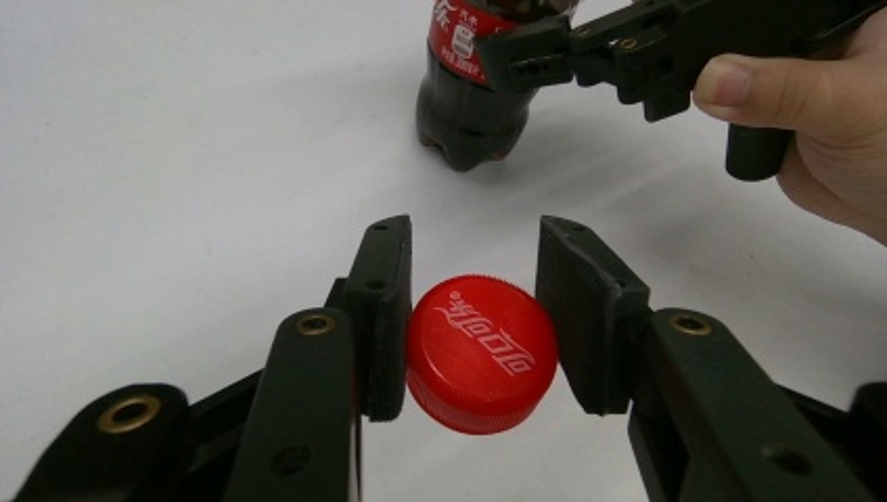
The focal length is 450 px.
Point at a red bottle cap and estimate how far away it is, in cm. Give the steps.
Location: (478, 352)
Endpoints: (482, 277), (482, 434)
Size in the image = 434 − 277 = 157 px
Actual size ≈ 2.8 cm
Distance from the camera = focal length × actual size ÷ size in the image = 450 × 2.8 ÷ 157 = 8.0 cm
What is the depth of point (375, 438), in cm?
18.4
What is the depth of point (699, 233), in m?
0.28
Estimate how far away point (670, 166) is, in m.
0.30
